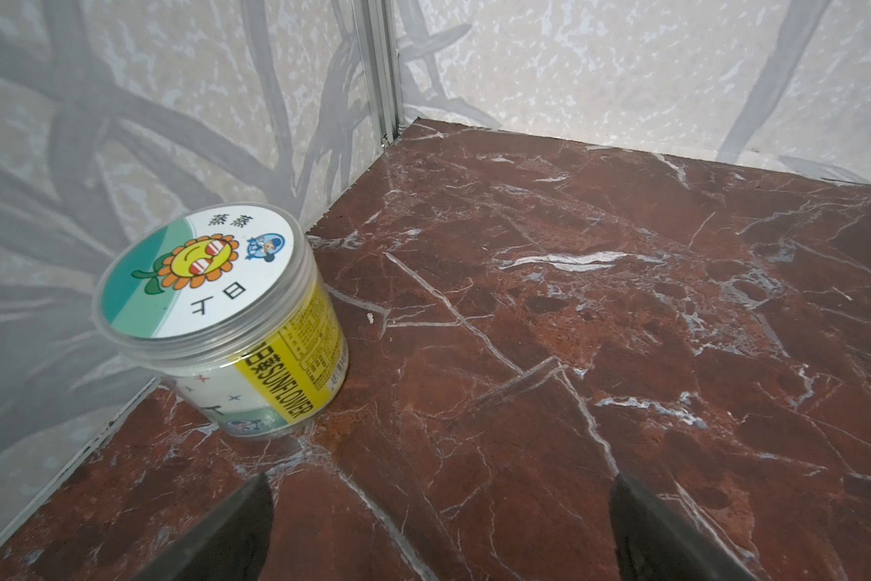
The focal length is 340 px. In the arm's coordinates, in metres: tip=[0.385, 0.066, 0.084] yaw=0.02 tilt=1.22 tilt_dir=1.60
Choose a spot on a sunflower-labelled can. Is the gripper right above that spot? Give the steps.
Sunflower-labelled can: at (211, 303)
Going straight down, the gripper lands at: (445, 547)
Error right in the image ≈ -0.087 m
Error up in the image ≈ 0.060 m
Image right, in the arm's axes = (cos(yaw), sin(yaw)) = (cos(0.02), sin(0.02)) = (1.000, 0.020)
Image up, in the arm's axes = (-sin(yaw), cos(yaw)) = (-0.020, 1.000)
Move = error right × image right + error up × image up = -0.087 × (1.000, 0.020) + 0.060 × (-0.020, 1.000) = (-0.088, 0.058) m
Target = tip + move = (0.385, 0.066) + (-0.088, 0.058) = (0.297, 0.124) m
Distance to move = √((-0.088)² + 0.058²) = 0.105 m
Lined up (within 0.02 m)? 0.105 ≥ 0.02, so no
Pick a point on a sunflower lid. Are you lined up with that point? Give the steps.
Sunflower lid: at (204, 266)
Going straight down, the gripper lands at: (445, 547)
Error right in the image ≈ -0.097 m
Error up in the image ≈ 0.079 m
Image right, in the arm's axes = (cos(yaw), sin(yaw)) = (cos(0.02), sin(0.02)) = (1.000, 0.020)
Image up, in the arm's axes = (-sin(yaw), cos(yaw)) = (-0.020, 1.000)
Move = error right × image right + error up × image up = -0.097 × (1.000, 0.020) + 0.079 × (-0.020, 1.000) = (-0.099, 0.077) m
Target = tip + move = (0.385, 0.066) + (-0.099, 0.077) = (0.286, 0.143) m
Distance to move = √((-0.099)² + 0.077²) = 0.125 m
Lined up (within 0.02 m)? 0.125 ≥ 0.02, so no
